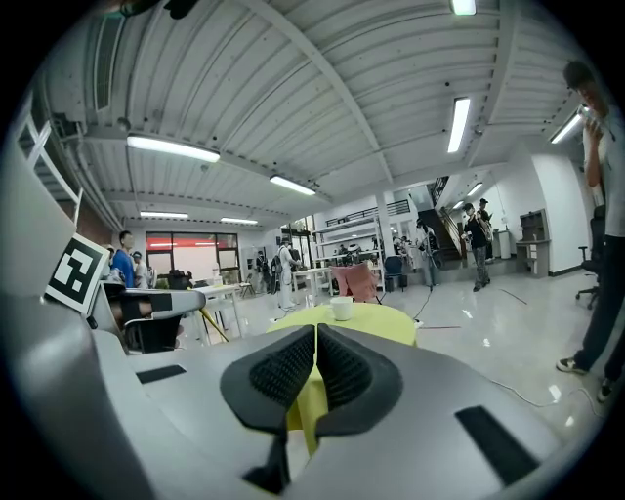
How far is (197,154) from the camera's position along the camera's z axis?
1555 millimetres

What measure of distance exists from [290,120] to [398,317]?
8.754 ft

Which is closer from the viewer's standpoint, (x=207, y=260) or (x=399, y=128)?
(x=399, y=128)

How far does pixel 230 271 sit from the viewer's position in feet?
18.654

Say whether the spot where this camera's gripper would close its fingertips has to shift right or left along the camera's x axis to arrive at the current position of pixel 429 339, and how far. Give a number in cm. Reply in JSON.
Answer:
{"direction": "right", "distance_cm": 133.1}

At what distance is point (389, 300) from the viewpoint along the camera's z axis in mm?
2866

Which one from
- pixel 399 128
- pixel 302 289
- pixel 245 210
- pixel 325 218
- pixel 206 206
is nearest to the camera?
pixel 399 128

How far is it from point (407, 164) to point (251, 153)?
3.650 meters

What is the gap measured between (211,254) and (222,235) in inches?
35.16

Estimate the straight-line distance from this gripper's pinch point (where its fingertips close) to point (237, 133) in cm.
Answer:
282.6

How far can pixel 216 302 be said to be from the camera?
82.44 inches

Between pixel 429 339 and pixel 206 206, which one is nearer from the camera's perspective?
pixel 429 339

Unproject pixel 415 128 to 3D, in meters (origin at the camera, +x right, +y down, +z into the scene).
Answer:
(1.797, -2.234, 1.898)

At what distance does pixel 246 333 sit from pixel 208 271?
4390mm

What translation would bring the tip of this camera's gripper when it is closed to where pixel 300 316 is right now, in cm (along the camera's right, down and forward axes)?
(-7.8, 30.6, 68.0)

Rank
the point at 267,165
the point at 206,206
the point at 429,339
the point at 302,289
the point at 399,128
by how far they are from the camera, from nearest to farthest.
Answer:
the point at 429,339
the point at 399,128
the point at 267,165
the point at 206,206
the point at 302,289

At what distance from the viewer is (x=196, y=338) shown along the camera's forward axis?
77.94 inches

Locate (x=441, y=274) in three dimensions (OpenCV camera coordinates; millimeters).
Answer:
(3213, 572, 3092)

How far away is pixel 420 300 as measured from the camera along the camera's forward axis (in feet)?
8.103

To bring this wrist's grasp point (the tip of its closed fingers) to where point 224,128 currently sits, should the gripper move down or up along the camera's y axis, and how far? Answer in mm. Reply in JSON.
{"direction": "up", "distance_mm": 1907}

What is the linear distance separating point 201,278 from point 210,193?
353.0cm

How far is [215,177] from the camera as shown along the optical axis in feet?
8.960

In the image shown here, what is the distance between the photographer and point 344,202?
4778 millimetres

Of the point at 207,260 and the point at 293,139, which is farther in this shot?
the point at 207,260

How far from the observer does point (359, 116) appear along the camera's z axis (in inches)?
64.00

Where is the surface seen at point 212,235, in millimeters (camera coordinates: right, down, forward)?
(-4337, -699, 5497)

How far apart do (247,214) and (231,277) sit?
2764mm
